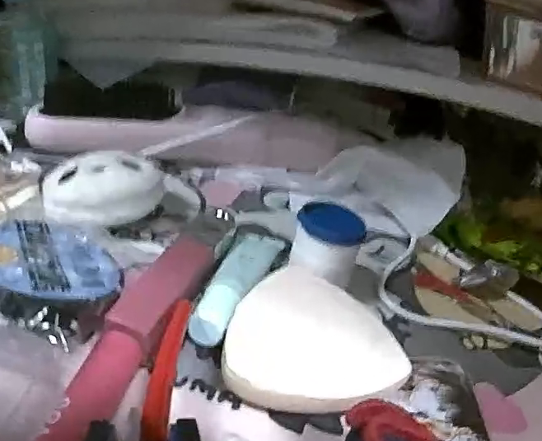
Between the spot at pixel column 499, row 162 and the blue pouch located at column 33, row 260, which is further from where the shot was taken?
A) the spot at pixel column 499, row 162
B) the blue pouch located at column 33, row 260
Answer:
A
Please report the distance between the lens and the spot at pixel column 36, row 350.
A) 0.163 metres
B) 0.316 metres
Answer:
A
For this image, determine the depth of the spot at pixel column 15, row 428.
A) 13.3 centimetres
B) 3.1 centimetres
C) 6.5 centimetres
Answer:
A
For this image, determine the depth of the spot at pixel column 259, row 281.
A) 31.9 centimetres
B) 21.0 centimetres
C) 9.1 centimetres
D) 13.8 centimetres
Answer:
B
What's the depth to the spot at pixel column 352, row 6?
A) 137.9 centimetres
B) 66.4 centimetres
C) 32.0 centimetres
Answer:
C
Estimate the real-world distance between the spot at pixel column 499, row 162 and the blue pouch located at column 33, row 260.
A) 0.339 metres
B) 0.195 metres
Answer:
A
